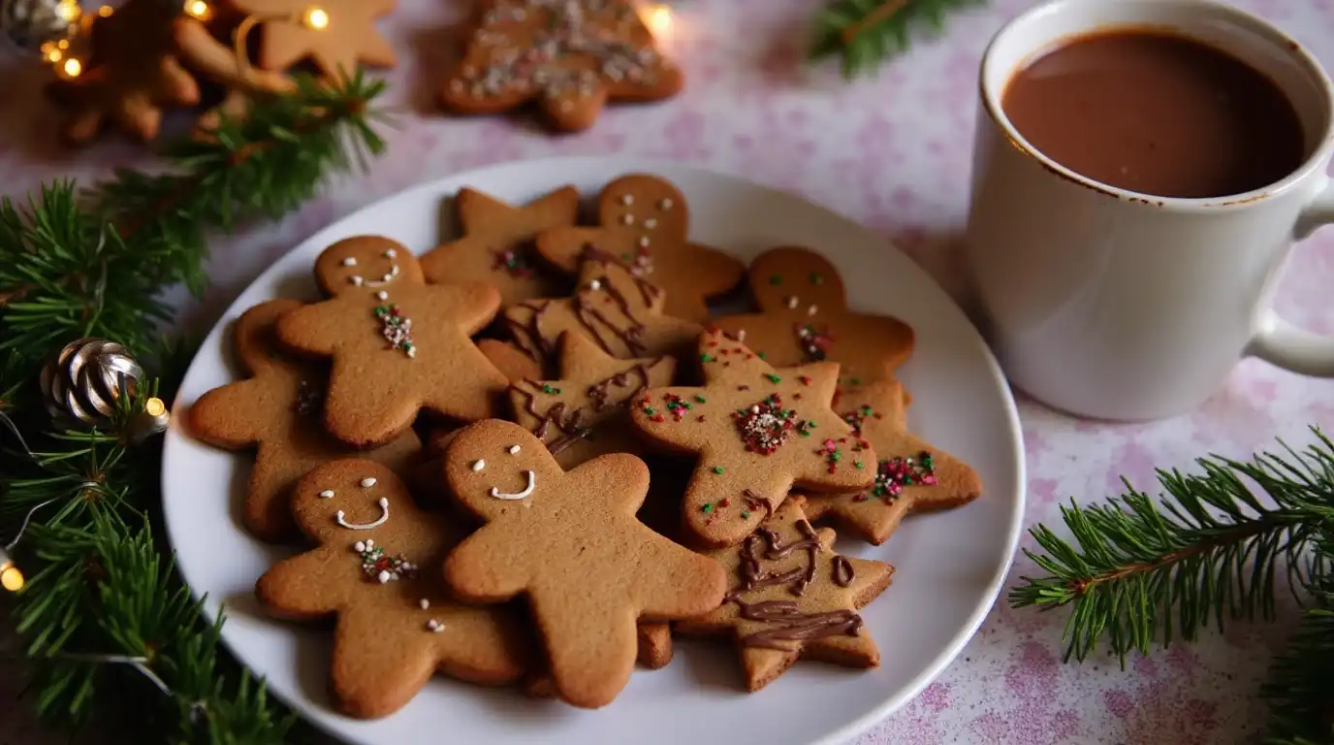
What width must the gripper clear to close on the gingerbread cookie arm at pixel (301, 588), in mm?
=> 23
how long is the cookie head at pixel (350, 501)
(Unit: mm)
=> 30
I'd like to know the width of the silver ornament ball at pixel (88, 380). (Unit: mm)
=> 26
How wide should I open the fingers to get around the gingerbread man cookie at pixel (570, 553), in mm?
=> 69
